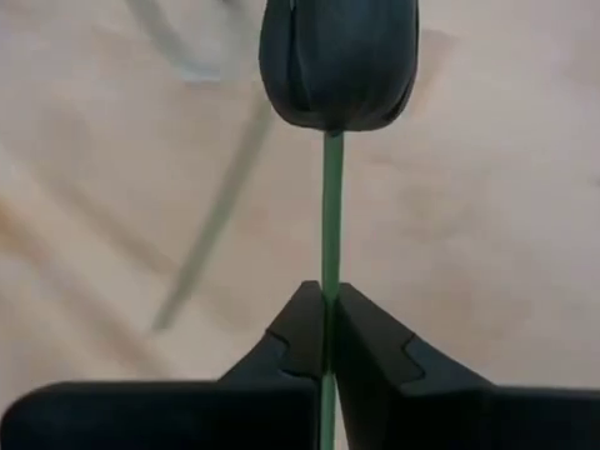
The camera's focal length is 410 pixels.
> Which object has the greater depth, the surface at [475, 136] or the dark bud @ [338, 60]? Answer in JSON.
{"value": "surface at [475, 136]"}
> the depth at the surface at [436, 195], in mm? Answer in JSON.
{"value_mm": 195}
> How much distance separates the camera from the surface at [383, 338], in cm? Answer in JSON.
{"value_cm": 7.3}
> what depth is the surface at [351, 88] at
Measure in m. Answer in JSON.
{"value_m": 0.081}
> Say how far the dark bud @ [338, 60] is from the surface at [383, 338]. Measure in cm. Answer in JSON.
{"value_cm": 5.4}
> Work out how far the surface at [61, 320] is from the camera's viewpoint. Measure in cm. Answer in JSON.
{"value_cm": 26.2}
